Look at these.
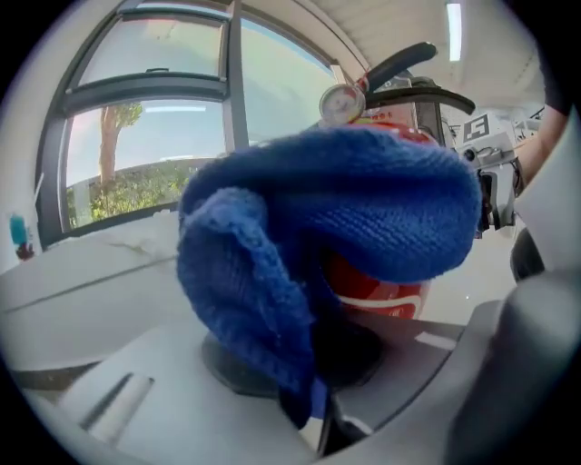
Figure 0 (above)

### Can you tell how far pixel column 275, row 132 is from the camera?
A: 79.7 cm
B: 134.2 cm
A

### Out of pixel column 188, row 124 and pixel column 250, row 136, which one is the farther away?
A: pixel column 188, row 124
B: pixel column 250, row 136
B

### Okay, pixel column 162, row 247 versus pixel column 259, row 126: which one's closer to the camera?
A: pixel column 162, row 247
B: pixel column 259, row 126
A

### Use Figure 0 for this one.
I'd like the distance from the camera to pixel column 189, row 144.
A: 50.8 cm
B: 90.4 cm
A

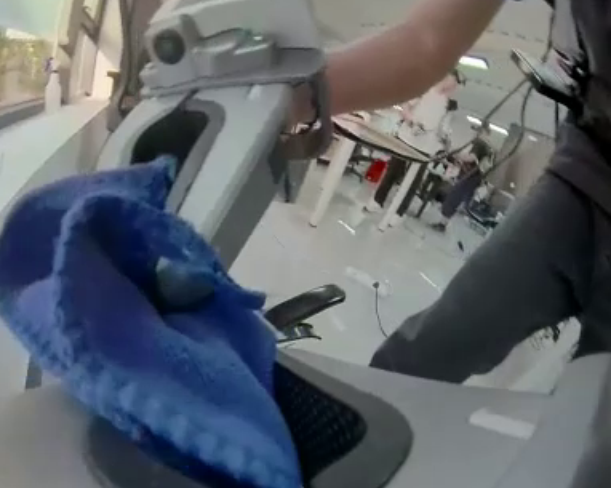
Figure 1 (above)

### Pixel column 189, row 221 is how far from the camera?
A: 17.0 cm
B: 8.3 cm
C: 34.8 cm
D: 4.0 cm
B

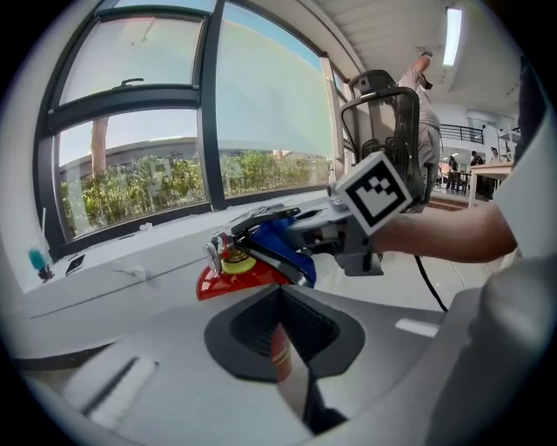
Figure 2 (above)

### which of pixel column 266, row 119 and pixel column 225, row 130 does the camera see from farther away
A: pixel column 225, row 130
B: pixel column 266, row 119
B

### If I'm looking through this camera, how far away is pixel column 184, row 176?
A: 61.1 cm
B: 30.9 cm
A

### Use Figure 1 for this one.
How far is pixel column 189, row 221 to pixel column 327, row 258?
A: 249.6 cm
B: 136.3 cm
B

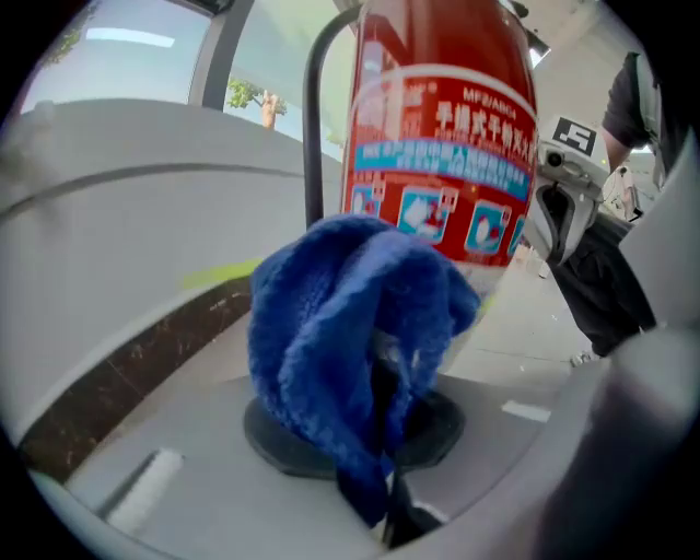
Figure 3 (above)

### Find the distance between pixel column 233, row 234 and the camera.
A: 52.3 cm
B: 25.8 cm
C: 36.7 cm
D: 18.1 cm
B

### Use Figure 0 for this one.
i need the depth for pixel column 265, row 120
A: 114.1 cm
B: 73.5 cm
B

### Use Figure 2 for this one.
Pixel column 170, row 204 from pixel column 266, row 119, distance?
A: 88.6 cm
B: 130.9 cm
A

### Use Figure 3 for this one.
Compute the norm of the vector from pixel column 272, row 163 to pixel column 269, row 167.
1.5 cm

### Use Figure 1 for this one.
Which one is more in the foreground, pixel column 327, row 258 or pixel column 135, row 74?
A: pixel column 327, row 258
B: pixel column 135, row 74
B

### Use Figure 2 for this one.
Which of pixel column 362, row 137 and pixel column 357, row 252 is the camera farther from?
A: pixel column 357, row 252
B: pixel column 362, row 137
B

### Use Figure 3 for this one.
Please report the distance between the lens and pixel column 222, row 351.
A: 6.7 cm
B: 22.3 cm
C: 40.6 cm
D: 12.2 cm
B

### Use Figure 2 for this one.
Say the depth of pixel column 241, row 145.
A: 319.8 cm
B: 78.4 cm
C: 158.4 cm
B

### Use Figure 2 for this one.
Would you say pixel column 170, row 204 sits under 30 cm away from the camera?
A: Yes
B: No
B

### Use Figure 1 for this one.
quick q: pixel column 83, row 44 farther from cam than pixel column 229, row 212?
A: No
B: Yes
B

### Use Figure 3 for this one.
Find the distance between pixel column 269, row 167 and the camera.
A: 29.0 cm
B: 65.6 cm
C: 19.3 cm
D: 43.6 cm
A

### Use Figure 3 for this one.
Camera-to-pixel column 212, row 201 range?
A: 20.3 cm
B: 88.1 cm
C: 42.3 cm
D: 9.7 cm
A

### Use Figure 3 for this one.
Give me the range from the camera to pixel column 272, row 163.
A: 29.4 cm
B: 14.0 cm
A

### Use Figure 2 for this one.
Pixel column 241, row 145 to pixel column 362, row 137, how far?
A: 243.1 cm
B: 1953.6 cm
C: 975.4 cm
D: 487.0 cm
A

